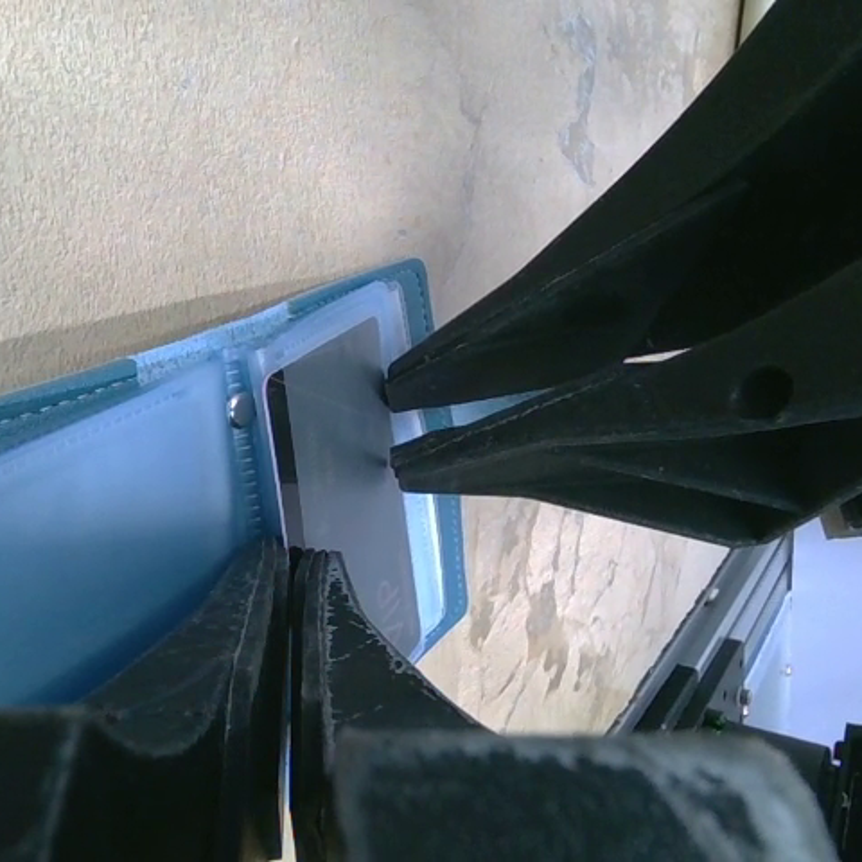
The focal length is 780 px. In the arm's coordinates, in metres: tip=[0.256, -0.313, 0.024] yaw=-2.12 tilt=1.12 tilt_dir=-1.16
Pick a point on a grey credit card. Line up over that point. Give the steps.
Grey credit card: pixel (333, 431)
Going straight down, the gripper lands at: (237, 552)
Gap right in the image ~ 0.015 m
Gap up in the image ~ 0.024 m
Image right, in the arm's axes = (cos(yaw), sin(yaw)) = (cos(-2.12), sin(-2.12)) = (-0.522, -0.853)
Image up, in the arm's axes = (-sin(yaw), cos(yaw)) = (0.853, -0.522)
Move = gap right * image right + gap up * image up = 0.015 * (-0.522, -0.853) + 0.024 * (0.853, -0.522) = (0.013, -0.025) m
Goal = tip + move = (0.256, -0.313) + (0.013, -0.025) = (0.269, -0.338) m
Distance to move = sqrt(0.013**2 + (-0.025)**2) = 0.028 m
Lined up already (within 0.02 m)? 0.028 >= 0.02, so no
